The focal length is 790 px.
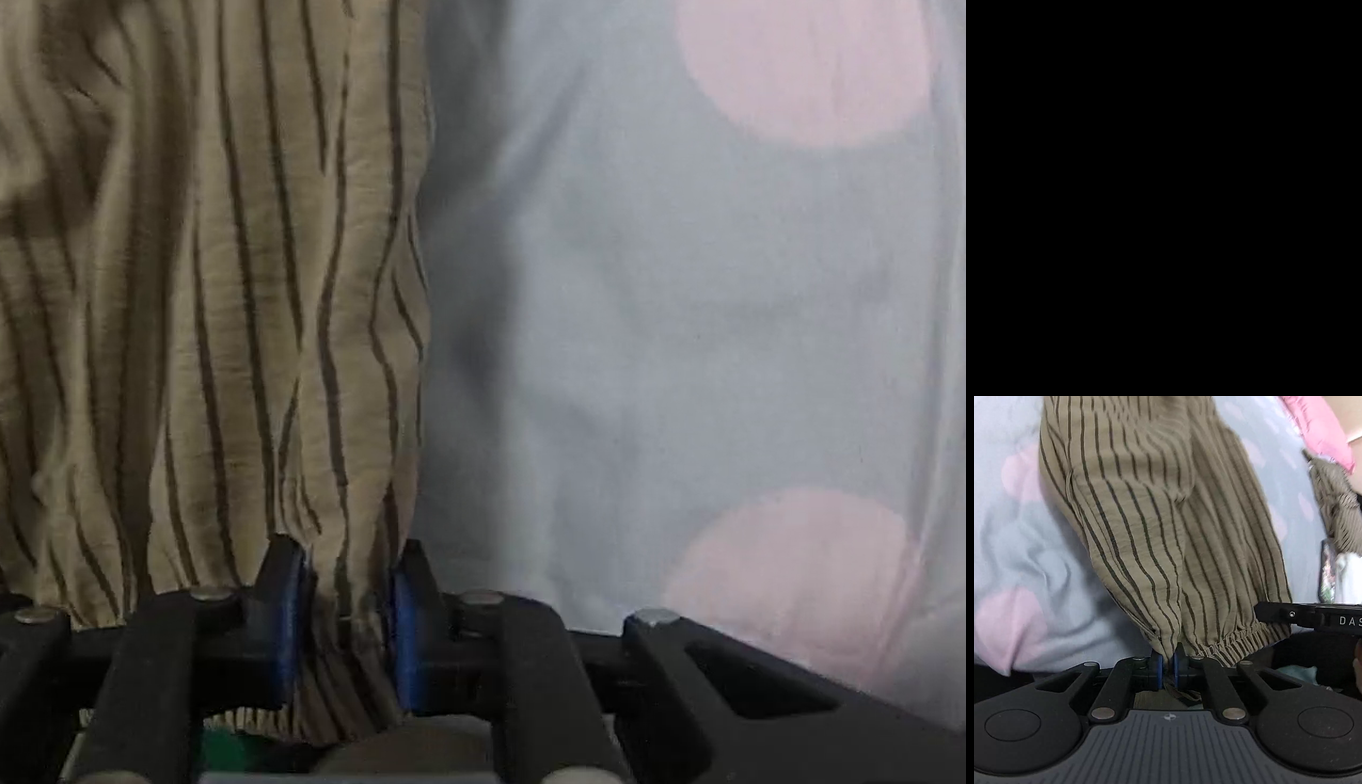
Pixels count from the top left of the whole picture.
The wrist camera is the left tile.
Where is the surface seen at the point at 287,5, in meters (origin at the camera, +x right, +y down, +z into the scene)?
(-0.043, -0.090, 0.166)

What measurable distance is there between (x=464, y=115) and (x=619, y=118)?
0.040m

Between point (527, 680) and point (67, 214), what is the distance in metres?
0.192

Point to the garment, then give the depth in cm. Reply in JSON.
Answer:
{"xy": [172, 166], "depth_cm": 19.4}

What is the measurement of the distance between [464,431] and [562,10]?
115 mm

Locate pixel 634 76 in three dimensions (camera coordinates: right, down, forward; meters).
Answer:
(0.040, -0.079, 0.188)

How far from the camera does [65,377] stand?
0.656 ft

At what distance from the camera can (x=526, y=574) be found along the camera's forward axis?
17.8 centimetres

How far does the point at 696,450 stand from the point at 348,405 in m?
0.078

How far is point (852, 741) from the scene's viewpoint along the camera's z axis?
0.203ft

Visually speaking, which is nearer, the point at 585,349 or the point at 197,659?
the point at 197,659

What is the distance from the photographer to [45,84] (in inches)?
7.58

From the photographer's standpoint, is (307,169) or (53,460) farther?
(53,460)

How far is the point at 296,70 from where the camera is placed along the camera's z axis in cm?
16.3

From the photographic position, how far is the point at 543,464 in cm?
18.0

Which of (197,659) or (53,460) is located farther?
(53,460)

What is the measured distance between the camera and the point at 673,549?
0.558 ft

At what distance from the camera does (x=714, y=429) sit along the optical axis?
0.172 m
